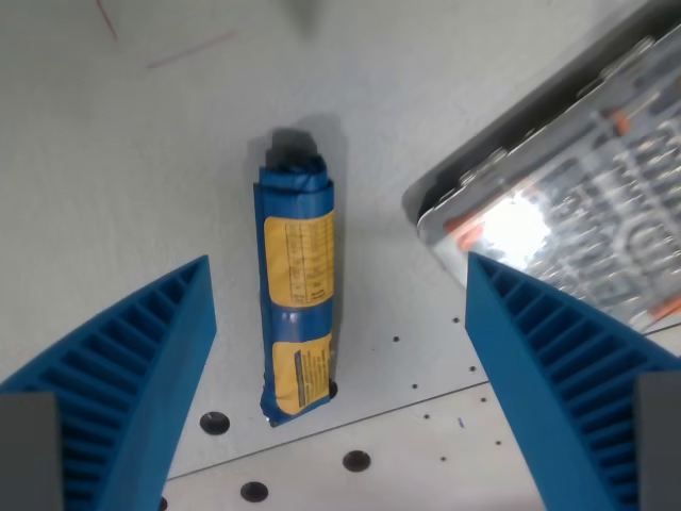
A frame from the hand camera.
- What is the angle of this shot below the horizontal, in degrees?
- around 64 deg
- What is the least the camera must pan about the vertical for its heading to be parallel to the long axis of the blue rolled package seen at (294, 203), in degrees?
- around 5 deg
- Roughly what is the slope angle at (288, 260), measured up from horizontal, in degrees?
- around 16 deg
